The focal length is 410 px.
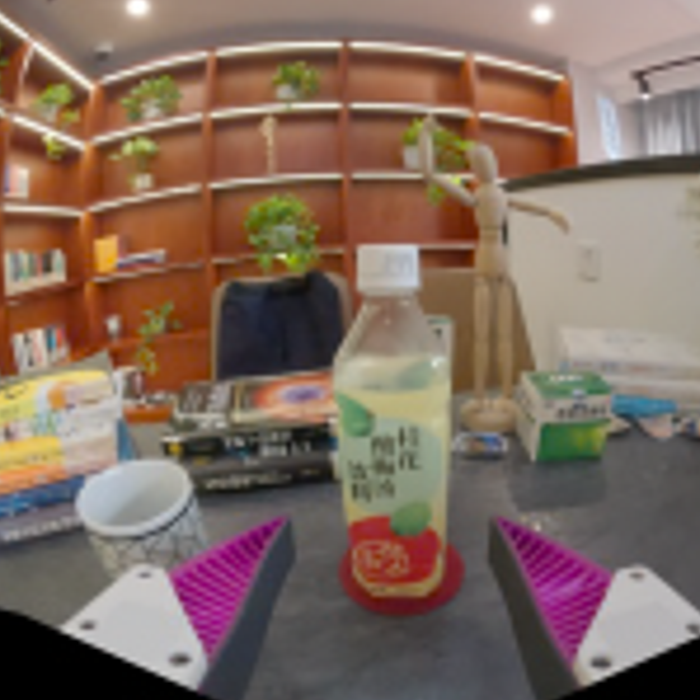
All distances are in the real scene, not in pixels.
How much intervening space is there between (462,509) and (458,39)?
9.338ft

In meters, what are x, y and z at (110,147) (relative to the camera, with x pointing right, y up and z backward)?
(-1.578, 1.295, -2.056)

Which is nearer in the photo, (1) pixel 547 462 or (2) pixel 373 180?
(1) pixel 547 462

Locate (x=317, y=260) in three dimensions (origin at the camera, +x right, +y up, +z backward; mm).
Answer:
(-184, 484, -2192)

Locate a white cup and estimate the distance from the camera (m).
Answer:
(138, 505), 0.235 m

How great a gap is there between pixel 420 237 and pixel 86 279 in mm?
2109

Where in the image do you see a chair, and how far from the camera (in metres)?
(279, 321), 1.004 metres

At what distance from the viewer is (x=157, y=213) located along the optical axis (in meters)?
2.210

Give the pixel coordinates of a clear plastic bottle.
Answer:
(396, 439)

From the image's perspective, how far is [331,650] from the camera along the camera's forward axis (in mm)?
191

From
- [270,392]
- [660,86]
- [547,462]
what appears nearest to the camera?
[547,462]

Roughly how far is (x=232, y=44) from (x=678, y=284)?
8.201ft

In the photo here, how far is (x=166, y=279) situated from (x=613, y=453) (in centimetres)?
248.7

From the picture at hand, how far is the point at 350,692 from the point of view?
160mm

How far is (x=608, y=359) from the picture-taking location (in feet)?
1.447

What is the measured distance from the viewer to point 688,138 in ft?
5.543

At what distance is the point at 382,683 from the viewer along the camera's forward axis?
164mm

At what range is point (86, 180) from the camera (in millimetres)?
1962

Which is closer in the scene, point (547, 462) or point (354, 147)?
point (547, 462)

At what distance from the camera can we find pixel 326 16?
178.9 cm
